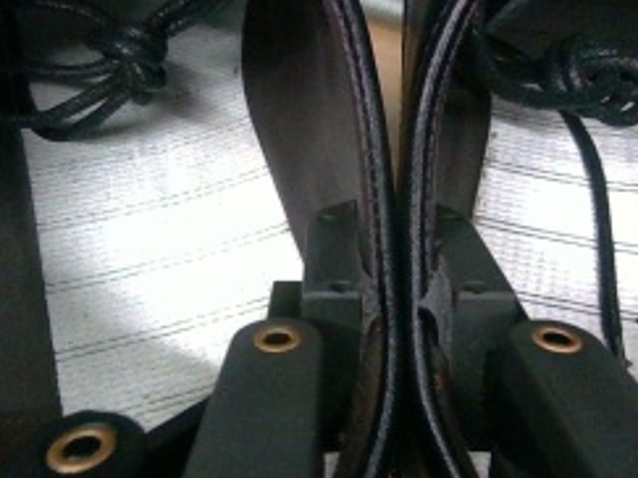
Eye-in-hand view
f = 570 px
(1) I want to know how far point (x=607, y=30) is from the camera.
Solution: 19.6 cm
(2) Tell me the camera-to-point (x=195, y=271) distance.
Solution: 19.6 cm
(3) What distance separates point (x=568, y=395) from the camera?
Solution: 6.4 cm
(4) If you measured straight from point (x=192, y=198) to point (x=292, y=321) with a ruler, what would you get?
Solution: 13.3 cm
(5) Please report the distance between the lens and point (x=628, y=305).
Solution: 18.4 cm
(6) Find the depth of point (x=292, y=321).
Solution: 7.9 cm
